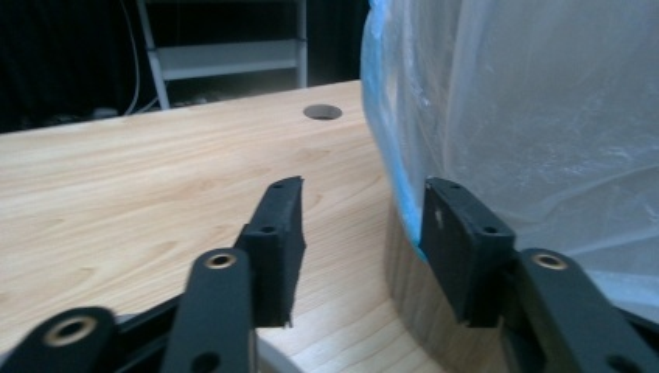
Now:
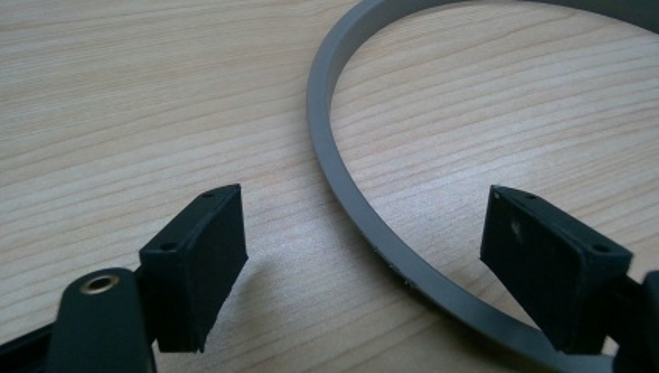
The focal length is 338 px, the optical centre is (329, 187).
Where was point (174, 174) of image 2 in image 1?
out of view
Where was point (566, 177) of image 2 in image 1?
out of view
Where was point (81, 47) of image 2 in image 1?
out of view
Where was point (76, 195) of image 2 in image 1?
out of view
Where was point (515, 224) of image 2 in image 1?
on the gripper
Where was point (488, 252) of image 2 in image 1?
on the gripper
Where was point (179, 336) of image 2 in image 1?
on the gripper
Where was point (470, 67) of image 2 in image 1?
out of view
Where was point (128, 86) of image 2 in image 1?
out of view
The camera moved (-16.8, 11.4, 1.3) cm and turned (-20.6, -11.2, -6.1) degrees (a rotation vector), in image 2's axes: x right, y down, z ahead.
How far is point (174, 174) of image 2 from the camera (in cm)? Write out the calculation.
Match in image 1: out of view, so can't triangulate
Depth ≈ 13.1 cm
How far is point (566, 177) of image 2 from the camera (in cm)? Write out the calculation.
Match in image 1: out of view, so can't triangulate
Depth ≈ 12.7 cm
